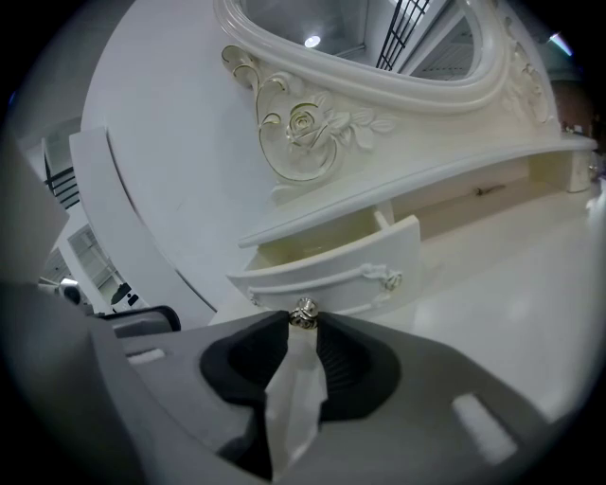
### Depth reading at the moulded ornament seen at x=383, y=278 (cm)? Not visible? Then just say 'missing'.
9.4cm.

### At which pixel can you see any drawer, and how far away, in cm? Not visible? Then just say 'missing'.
x=336, y=270, 9.8cm

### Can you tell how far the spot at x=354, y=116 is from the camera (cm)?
15.9cm.

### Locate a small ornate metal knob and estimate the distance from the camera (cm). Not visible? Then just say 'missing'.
x=303, y=314, 10.5cm

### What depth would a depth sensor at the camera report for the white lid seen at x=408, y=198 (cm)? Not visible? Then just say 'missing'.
missing

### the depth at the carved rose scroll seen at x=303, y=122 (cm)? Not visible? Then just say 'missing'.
16.4cm.

